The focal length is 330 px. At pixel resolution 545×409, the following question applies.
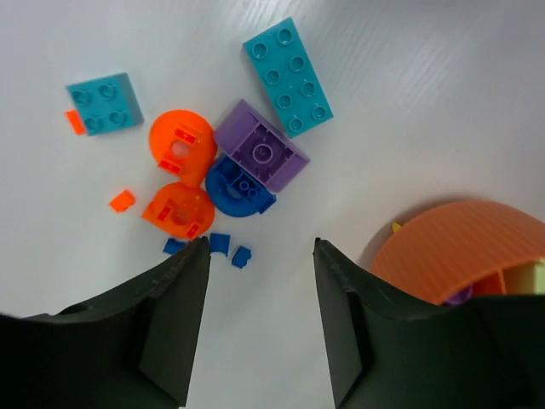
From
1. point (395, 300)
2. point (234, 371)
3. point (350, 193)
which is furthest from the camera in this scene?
point (234, 371)

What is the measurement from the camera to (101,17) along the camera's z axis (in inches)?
7.73

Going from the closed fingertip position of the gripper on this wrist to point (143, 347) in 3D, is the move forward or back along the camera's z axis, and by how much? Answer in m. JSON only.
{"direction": "back", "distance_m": 0.073}

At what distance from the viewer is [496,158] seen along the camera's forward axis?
0.246 metres

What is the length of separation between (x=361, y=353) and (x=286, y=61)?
171mm

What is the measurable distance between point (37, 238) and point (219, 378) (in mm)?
213

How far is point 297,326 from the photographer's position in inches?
12.21

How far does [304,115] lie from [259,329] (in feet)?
0.662

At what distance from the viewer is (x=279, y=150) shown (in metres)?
0.220

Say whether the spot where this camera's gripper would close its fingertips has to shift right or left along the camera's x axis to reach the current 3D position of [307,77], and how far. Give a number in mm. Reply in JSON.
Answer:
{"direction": "right", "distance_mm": 26}

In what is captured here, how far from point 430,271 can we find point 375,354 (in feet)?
0.504

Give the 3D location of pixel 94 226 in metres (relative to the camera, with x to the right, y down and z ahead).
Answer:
(-0.140, 0.016, 0.256)

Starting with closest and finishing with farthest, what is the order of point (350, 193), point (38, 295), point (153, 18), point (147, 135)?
point (153, 18)
point (147, 135)
point (350, 193)
point (38, 295)

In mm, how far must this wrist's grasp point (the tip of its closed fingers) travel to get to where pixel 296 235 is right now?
121

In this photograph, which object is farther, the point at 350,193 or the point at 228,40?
the point at 350,193

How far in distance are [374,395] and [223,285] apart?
0.749 ft

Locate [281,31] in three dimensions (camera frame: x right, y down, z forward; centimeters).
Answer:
(0.3, -9.8, 18.9)

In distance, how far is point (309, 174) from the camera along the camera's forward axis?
0.805 feet

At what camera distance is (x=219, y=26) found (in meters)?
0.201

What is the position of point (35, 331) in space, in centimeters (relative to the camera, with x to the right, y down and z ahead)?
(-3.2, 1.7, 4.4)

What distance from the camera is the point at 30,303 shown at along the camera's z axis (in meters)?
0.285

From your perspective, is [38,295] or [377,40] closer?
[377,40]

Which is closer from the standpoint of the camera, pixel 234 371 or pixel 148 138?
pixel 148 138

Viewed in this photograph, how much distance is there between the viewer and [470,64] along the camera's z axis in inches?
8.54

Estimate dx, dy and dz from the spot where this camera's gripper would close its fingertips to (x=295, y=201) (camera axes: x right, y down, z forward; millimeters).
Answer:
(22, -21, 105)

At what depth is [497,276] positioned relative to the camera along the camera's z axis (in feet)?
0.593

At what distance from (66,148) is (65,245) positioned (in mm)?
82
